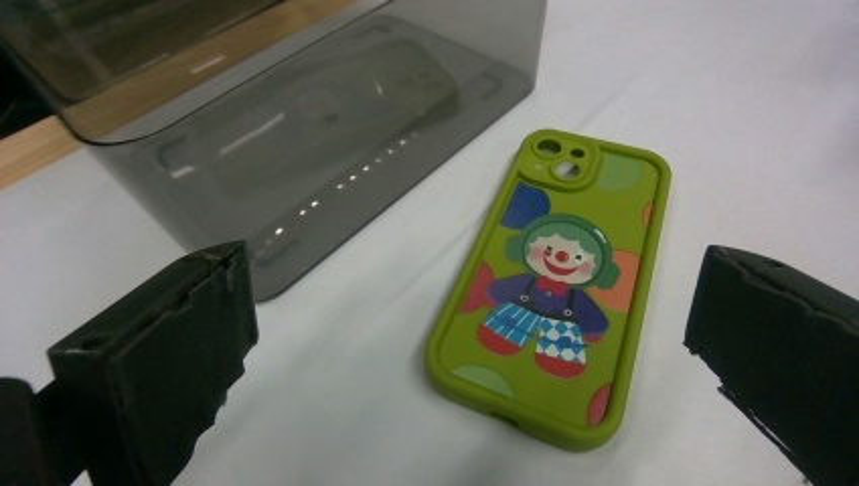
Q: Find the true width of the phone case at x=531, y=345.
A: roughly 0.074 metres
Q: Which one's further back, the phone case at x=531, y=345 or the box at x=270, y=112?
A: the box
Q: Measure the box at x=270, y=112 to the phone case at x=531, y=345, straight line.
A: roughly 0.223 metres
